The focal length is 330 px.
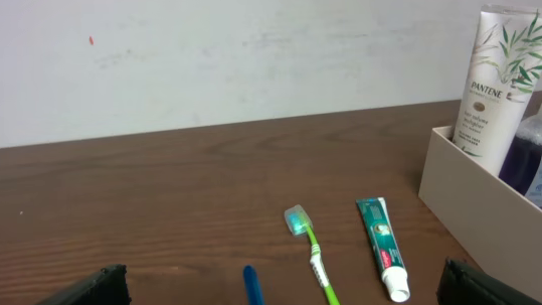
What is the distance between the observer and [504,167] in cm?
34.1

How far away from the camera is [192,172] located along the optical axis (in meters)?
0.484

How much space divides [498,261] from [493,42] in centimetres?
18.7

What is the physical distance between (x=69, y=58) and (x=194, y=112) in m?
0.218

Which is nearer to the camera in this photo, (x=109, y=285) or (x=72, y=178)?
(x=109, y=285)

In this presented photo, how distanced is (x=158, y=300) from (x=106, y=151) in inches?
13.86

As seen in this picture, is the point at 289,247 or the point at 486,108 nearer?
the point at 486,108

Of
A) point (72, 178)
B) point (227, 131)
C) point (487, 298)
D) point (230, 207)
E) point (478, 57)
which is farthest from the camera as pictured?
point (227, 131)

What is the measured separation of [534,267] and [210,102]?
20.43 inches

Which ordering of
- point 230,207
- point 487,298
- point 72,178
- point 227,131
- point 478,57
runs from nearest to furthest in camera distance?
point 487,298
point 478,57
point 230,207
point 72,178
point 227,131

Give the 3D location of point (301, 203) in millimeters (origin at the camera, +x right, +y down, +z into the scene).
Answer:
(37, 63, 402)

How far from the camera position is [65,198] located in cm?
44.5

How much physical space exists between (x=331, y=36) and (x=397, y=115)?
19.2 centimetres

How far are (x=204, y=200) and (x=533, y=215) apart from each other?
337mm

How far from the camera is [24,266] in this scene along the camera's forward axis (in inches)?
13.41

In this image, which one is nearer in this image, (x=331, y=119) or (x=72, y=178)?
(x=72, y=178)

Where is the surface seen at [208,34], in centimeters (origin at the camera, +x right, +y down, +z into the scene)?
(-10.4, -19.7, 55.6)

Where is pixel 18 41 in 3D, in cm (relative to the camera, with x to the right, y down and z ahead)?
(-40.3, -17.6, 53.1)

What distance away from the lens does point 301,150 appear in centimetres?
52.1

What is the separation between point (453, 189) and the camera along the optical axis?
32.7 cm

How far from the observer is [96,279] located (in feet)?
0.265

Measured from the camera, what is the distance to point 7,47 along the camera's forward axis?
1.749 feet

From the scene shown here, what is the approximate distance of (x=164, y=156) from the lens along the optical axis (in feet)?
1.753
